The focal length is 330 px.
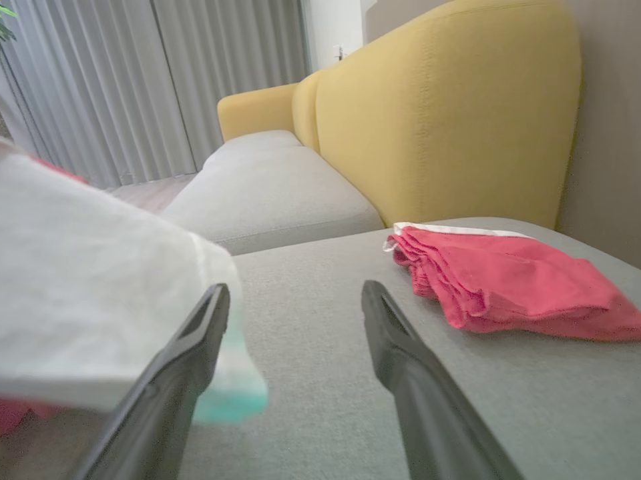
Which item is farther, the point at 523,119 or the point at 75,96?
the point at 75,96

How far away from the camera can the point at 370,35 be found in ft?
5.539

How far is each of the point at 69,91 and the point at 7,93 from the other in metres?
0.559

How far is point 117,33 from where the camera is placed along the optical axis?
3.144 meters

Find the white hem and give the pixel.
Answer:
(30, 281)

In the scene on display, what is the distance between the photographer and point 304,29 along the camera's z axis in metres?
3.362

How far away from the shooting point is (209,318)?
8.9cm

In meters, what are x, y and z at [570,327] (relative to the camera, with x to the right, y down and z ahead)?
(0.179, 0.063, 0.243)

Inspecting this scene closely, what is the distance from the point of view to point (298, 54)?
352.2cm

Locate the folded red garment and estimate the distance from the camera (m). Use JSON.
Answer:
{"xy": [504, 281], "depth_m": 0.262}

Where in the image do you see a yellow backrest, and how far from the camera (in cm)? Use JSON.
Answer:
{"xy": [451, 106], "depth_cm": 57.4}

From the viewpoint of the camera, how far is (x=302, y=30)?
3.451 metres

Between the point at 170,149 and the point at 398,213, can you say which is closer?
the point at 398,213

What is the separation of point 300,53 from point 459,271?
3.807 m

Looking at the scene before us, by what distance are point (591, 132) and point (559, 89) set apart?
0.328 feet

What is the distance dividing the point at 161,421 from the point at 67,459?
0.211 m

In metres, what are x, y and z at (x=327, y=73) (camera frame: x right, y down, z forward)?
(0.024, -0.652, 1.352)

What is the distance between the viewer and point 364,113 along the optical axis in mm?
838

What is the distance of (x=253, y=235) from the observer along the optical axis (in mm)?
668

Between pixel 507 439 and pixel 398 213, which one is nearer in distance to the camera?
pixel 507 439
